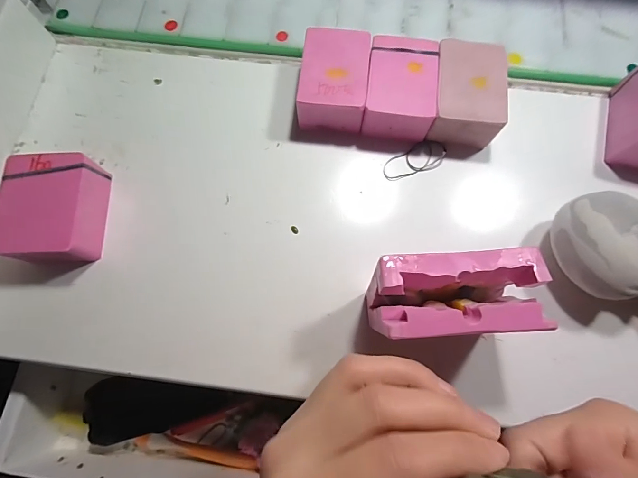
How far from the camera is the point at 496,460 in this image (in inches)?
4.75

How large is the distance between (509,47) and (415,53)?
3.78 inches

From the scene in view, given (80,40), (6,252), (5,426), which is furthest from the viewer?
(80,40)

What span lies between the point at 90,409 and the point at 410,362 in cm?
28.0

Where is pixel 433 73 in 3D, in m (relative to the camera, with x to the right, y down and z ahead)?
(0.082, -0.120, 0.247)

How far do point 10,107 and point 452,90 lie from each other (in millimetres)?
330

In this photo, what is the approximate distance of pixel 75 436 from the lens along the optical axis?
0.301 metres

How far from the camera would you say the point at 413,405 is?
128mm

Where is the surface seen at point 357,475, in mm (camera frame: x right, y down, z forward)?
(13, 78, 113)

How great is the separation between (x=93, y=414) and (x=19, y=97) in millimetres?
261

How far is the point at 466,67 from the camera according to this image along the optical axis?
24.8cm

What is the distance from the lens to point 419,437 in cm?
11.9

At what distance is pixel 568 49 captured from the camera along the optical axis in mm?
281

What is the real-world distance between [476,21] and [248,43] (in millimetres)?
194

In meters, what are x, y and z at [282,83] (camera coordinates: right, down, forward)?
(-0.030, -0.129, 0.283)

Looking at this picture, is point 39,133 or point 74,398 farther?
point 74,398

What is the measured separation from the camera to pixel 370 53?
0.823 feet

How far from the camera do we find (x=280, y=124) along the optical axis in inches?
10.73

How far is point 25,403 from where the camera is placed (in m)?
0.265

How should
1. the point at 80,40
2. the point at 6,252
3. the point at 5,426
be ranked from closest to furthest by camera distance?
1. the point at 6,252
2. the point at 5,426
3. the point at 80,40

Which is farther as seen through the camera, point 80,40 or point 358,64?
point 80,40

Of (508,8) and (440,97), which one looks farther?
(508,8)

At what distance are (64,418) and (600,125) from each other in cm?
50.7
